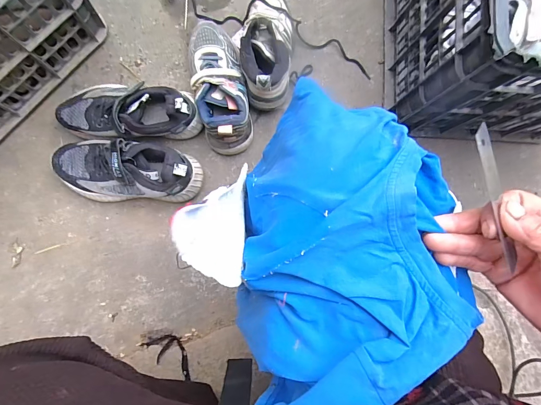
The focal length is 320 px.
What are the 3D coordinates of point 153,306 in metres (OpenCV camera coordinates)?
(-0.200, 0.178, 0.538)

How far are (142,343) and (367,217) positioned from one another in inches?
18.77

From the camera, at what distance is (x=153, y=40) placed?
57.0 centimetres

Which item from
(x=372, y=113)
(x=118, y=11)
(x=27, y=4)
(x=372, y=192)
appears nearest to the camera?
(x=372, y=192)

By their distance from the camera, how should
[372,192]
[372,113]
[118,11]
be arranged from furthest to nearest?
[118,11] → [372,113] → [372,192]

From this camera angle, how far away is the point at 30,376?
0.231 meters

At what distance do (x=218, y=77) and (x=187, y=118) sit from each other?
0.084 meters

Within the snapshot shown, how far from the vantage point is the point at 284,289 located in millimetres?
236

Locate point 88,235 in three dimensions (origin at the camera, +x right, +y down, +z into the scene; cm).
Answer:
(-30.9, 5.6, 53.6)

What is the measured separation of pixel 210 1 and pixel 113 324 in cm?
59.8

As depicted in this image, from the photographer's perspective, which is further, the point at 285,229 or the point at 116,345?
the point at 116,345

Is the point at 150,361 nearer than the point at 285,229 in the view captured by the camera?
No

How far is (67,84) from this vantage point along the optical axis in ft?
1.796

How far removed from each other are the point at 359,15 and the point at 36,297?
0.763m

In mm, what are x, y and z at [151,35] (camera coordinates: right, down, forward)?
(-216, -302, 571)

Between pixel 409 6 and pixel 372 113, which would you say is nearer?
pixel 372 113

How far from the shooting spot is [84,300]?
0.530 meters

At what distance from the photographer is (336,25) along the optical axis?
603 millimetres

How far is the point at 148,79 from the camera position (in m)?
0.562

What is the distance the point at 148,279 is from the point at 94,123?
270mm

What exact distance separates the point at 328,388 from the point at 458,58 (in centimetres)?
40.1

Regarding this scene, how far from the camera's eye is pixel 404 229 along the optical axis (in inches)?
8.67

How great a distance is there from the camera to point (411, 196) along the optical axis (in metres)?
0.212
